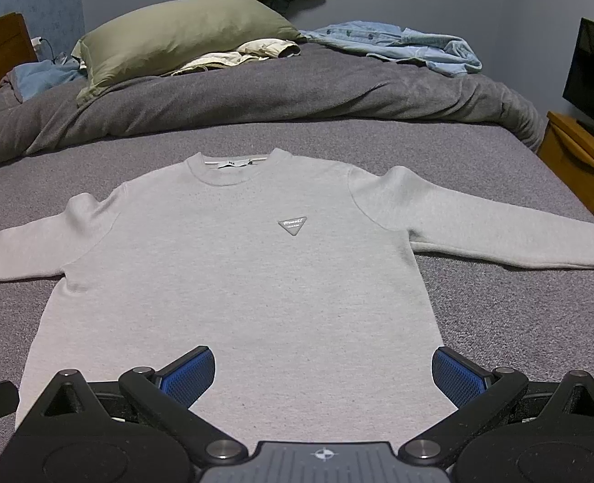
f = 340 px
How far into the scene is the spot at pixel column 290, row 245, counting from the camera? about 0.477 metres
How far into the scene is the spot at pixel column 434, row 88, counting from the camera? about 0.790 metres
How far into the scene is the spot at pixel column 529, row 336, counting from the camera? about 0.336 metres
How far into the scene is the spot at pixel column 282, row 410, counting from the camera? about 0.299 metres
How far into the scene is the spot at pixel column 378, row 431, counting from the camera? about 0.274 metres
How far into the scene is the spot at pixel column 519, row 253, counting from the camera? about 0.439 metres
